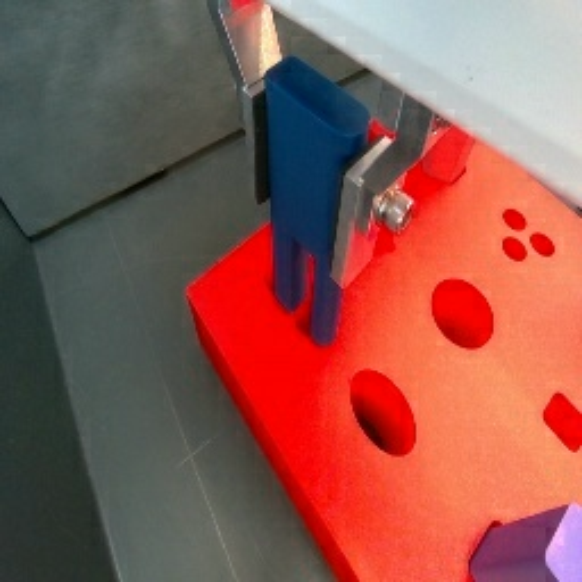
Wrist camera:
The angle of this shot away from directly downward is 34 deg.
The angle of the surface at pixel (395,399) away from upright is 8 deg.
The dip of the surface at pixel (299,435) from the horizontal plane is 1 deg.
